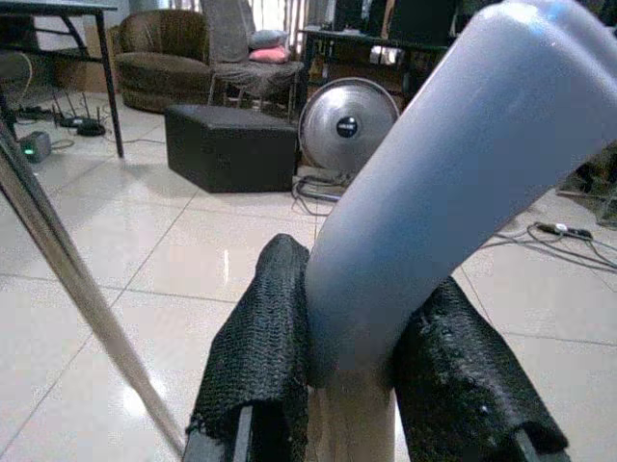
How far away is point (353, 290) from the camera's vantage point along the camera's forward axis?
2.57 inches

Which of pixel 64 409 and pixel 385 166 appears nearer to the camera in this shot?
pixel 385 166

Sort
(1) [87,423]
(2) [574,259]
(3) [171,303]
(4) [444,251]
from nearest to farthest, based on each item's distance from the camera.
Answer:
(4) [444,251]
(1) [87,423]
(3) [171,303]
(2) [574,259]

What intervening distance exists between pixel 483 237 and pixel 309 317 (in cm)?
3.3

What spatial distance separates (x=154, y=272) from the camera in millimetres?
1075

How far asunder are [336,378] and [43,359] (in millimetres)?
943

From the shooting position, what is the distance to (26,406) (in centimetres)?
71.2

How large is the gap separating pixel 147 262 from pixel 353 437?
1133mm

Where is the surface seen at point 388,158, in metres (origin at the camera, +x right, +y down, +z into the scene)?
(0.013, -0.011, 0.063)

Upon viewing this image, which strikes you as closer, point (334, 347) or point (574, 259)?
point (334, 347)

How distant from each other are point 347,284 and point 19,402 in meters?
0.900

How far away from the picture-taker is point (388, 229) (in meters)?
0.061

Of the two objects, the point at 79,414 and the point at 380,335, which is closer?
the point at 380,335

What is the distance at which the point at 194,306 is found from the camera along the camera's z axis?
0.971 metres

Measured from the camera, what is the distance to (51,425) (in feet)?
2.251

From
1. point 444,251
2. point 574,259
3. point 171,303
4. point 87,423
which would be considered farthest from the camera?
point 574,259

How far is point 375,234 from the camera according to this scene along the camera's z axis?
2.43 inches

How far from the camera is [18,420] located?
2.267 feet

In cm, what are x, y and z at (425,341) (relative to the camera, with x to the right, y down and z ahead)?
(1.8, 1.7, 6.0)

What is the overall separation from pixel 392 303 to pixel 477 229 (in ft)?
0.058

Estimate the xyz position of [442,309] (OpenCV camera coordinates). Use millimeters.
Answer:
(22, 13, 64)

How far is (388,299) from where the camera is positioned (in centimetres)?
6.4
